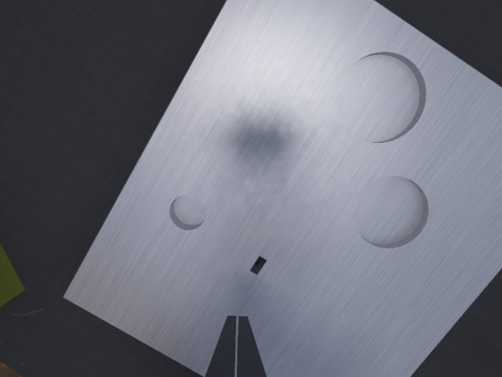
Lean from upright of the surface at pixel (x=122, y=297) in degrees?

90

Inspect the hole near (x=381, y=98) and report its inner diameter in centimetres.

4.0

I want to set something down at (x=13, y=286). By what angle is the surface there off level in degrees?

90

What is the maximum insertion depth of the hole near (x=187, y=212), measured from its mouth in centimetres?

0.9

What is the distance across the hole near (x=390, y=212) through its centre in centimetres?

3.6

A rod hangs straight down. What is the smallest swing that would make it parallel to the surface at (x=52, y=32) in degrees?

90

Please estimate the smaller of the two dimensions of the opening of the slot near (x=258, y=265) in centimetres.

0.4

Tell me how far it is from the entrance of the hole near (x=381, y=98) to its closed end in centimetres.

0.7

